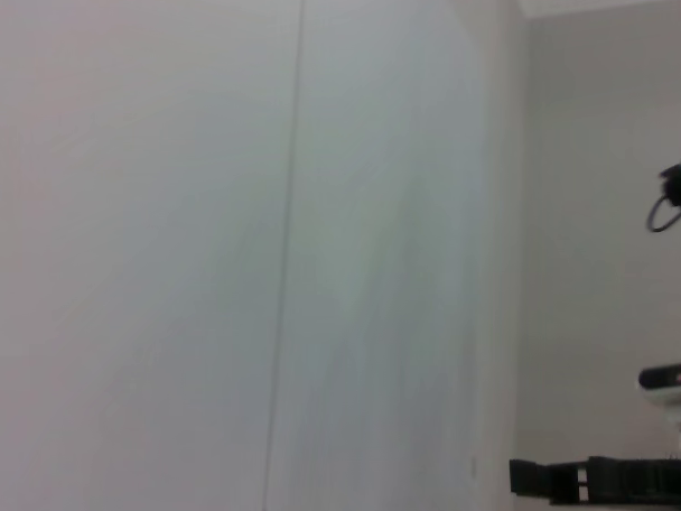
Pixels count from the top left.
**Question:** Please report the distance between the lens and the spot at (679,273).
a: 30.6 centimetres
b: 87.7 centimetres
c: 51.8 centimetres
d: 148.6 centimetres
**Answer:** d

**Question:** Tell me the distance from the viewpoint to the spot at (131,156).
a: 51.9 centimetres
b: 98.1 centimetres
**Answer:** a

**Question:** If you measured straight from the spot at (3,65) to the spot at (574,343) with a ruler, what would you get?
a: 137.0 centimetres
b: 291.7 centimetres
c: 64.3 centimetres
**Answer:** a

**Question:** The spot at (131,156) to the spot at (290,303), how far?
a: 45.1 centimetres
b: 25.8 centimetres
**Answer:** b

